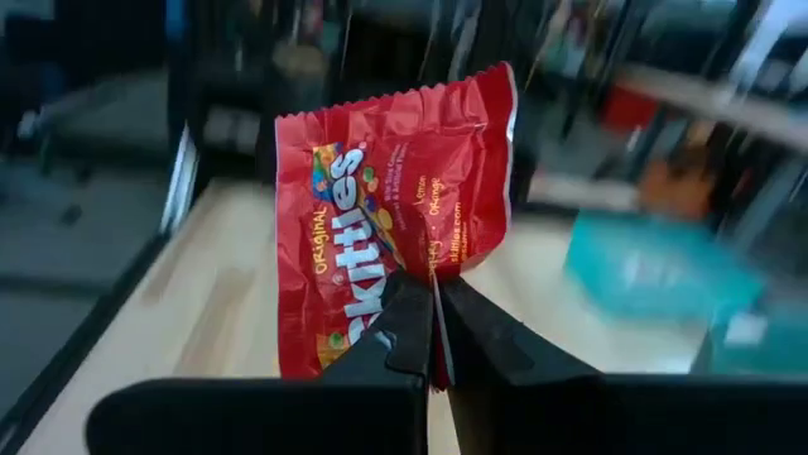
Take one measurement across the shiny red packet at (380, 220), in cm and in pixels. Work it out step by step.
Physical size ≈ 6.7 cm
Opposite edges: (275, 223), (508, 218)
Size in pixels = √((508 - 275)² + (223 - 218)²) = 233 px
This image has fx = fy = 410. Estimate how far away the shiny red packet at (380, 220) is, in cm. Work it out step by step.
Distance = focal length · physical size / size in pixels = 410 · 6.7 / 233 = 11.8 cm
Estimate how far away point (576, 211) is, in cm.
67.4
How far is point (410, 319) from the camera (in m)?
0.077
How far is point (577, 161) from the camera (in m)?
3.497
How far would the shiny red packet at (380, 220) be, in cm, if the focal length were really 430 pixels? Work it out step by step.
Distance = focal length · physical size / size in pixels = 430 · 6.7 / 233 = 12.4 cm
